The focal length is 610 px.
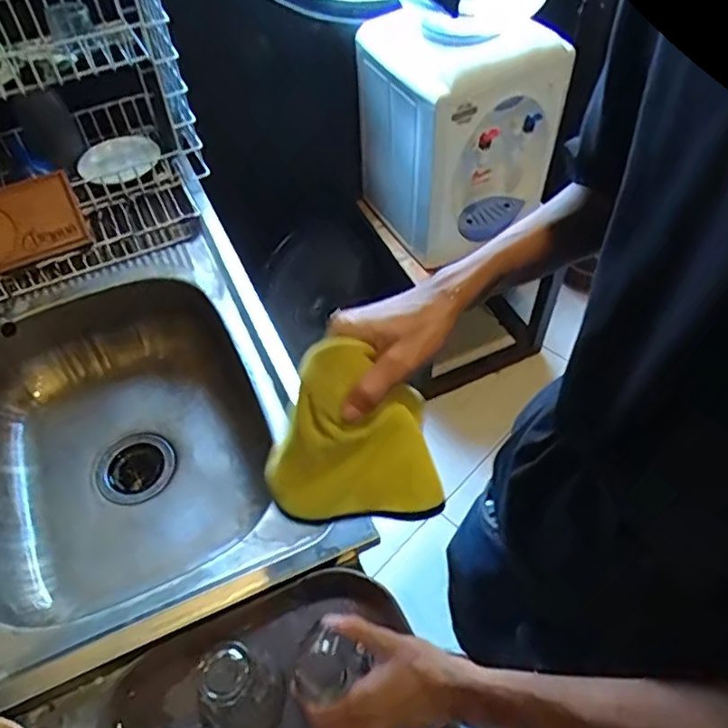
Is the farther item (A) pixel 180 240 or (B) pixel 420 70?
(B) pixel 420 70

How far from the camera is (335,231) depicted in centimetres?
143.3

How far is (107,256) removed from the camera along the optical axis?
37.54 inches

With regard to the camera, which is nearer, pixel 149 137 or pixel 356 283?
pixel 149 137

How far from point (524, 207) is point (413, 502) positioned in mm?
1031

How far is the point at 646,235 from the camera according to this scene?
0.968 ft

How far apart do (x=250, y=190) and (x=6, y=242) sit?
43.6 cm

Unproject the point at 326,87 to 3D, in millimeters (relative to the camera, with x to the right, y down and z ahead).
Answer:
(-82, -593, 1315)

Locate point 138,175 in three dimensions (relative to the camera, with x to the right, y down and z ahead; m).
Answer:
(-0.364, -0.304, 0.983)

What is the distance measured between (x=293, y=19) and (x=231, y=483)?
908 mm

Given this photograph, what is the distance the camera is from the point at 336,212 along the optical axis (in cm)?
142.0

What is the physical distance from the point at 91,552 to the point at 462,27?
1.097 meters

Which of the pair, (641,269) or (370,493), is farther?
(370,493)

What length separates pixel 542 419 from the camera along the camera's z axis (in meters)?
0.520

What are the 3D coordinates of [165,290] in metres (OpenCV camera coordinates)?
(-0.306, -0.113, 0.936)

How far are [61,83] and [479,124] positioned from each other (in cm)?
68.6

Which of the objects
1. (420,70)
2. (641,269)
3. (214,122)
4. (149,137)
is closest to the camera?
(641,269)

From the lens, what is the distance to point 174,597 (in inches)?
24.48

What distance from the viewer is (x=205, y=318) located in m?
0.962

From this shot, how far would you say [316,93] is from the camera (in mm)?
1298

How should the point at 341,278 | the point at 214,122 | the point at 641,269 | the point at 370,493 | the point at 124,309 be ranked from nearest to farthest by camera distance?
1. the point at 641,269
2. the point at 370,493
3. the point at 124,309
4. the point at 214,122
5. the point at 341,278

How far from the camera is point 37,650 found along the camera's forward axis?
598 mm

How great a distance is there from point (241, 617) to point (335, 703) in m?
0.160
